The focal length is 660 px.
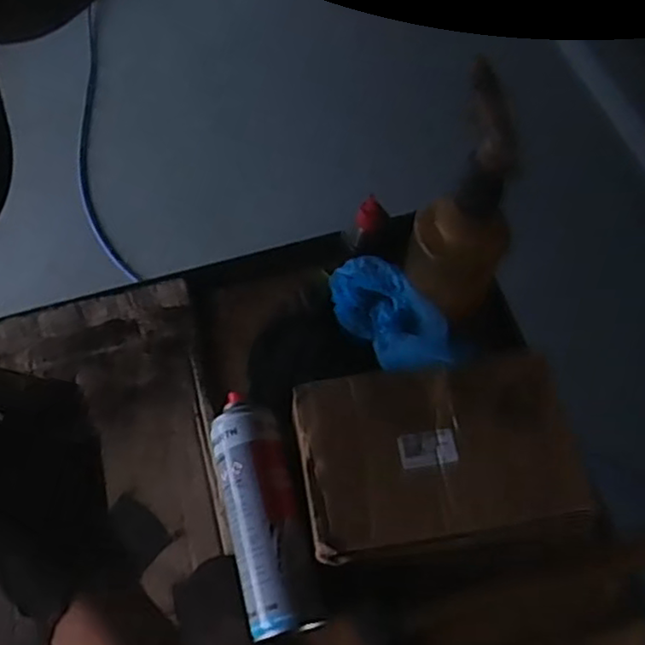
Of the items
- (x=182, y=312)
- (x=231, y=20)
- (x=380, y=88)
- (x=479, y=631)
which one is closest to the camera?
(x=479, y=631)

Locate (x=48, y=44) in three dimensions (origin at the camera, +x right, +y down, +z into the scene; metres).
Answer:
(-0.732, -0.741, 1.772)

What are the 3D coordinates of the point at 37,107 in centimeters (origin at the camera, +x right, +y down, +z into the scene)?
(-76.2, -57.7, 177.9)

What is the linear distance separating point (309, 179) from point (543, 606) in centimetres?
130.9

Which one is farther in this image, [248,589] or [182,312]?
[182,312]

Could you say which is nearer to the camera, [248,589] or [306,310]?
[248,589]

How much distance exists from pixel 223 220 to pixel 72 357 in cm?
113.7

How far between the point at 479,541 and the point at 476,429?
0.100 metres

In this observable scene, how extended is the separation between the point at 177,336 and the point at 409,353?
0.817ft

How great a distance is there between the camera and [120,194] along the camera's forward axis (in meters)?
1.910

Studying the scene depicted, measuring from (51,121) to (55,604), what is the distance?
173.8cm

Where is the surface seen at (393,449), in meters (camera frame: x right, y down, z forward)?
(0.063, 0.112, 0.587)

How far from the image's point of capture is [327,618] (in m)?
0.579

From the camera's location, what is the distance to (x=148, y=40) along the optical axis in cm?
183.3

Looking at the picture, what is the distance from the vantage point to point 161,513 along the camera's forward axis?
63.1 centimetres

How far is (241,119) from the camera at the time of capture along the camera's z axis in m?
1.777

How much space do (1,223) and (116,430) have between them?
4.386ft

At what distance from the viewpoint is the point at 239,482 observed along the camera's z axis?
59.3cm

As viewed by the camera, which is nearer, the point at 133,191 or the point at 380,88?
the point at 380,88

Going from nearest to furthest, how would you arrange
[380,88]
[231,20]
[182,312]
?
1. [182,312]
2. [380,88]
3. [231,20]

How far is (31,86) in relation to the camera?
1.766 metres

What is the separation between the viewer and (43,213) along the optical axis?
5.857 ft

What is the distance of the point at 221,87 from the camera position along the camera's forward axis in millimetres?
1789
